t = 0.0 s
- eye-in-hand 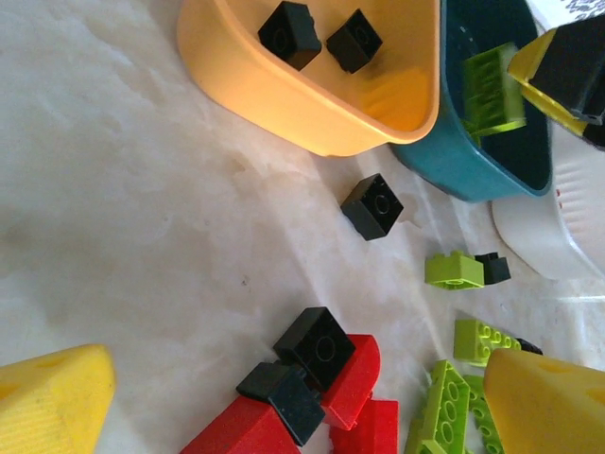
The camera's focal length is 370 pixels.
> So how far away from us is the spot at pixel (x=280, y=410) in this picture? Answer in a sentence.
From the lens, the spot at pixel (x=280, y=410) is about 16.7 centimetres away.
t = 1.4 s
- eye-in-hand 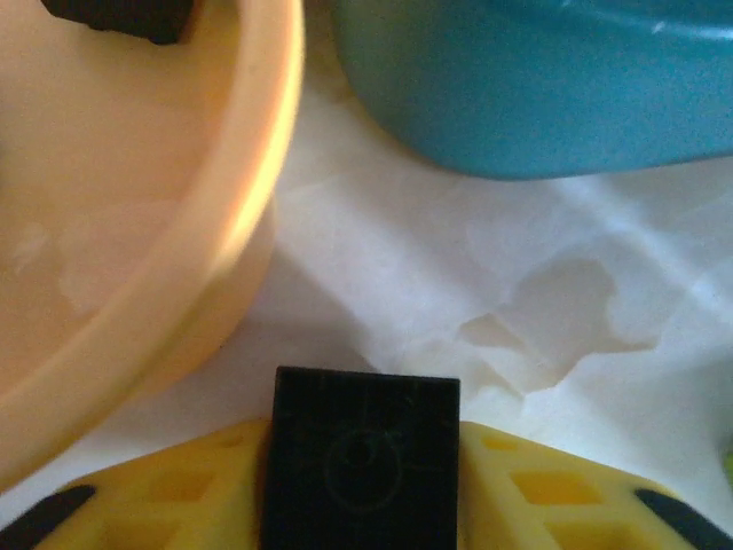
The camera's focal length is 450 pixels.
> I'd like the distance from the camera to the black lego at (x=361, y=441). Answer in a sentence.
Along the camera's viewing axis, the black lego at (x=361, y=441) is 7.6 centimetres out.
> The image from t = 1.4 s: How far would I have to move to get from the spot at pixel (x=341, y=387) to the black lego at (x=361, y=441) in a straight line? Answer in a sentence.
Measured in 3D, the distance from the spot at pixel (x=341, y=387) to the black lego at (x=361, y=441) is 0.9 centimetres.
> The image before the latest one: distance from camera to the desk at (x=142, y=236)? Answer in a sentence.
Along the camera's viewing axis, the desk at (x=142, y=236) is 17.9 centimetres out.
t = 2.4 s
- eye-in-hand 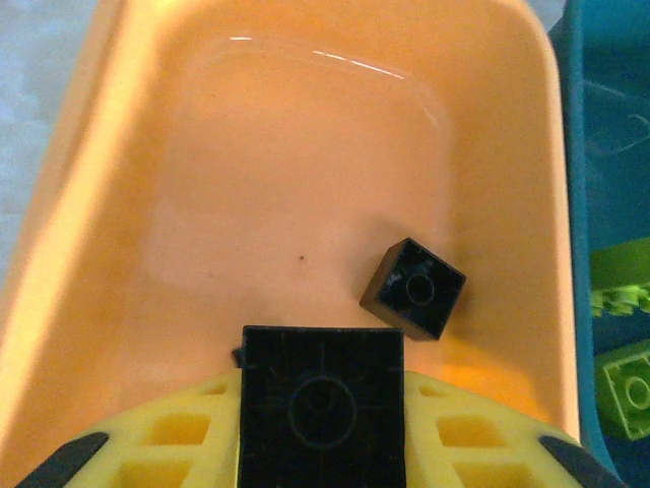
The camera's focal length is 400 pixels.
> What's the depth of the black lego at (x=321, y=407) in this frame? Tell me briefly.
The depth of the black lego at (x=321, y=407) is 6.8 centimetres.
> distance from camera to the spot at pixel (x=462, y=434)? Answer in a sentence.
The spot at pixel (x=462, y=434) is at a depth of 6.6 centimetres.
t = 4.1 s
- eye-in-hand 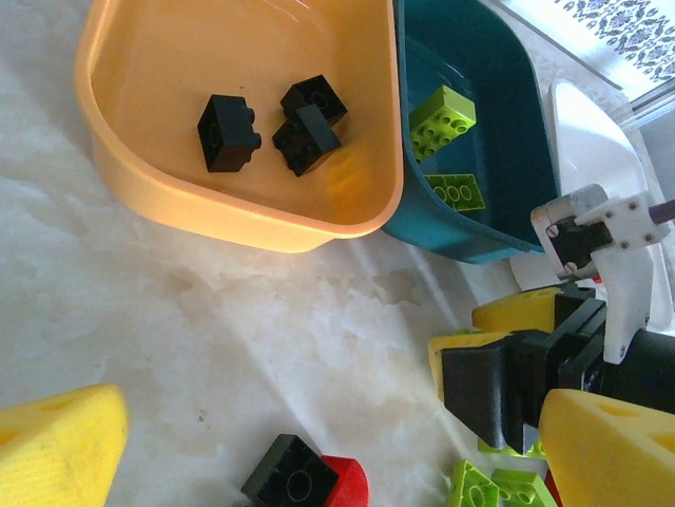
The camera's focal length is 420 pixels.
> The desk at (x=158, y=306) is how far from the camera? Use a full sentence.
The camera's distance to the desk at (x=158, y=306) comes out to 20.7 centimetres.
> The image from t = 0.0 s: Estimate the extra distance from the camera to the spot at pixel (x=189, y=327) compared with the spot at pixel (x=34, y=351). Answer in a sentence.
The extra depth of the spot at pixel (x=189, y=327) over the spot at pixel (x=34, y=351) is 3.7 centimetres.
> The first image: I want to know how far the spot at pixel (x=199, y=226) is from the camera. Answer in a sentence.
The distance from the camera to the spot at pixel (x=199, y=226) is 19.7 centimetres.
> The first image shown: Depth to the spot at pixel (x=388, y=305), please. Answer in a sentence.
The image puts the spot at pixel (x=388, y=305) at a depth of 26.6 centimetres.
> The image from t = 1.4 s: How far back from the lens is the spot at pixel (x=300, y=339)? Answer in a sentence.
The distance from the camera to the spot at pixel (x=300, y=339) is 10.2 centimetres.
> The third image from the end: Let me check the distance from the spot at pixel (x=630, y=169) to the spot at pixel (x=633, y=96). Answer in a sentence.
The real-world distance between the spot at pixel (x=630, y=169) and the spot at pixel (x=633, y=96) is approximately 4.9 centimetres.
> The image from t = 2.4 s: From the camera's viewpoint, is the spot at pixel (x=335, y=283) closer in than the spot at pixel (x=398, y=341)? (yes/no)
no
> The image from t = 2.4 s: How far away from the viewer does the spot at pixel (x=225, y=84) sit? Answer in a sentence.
The depth at the spot at pixel (x=225, y=84) is 18.9 centimetres.
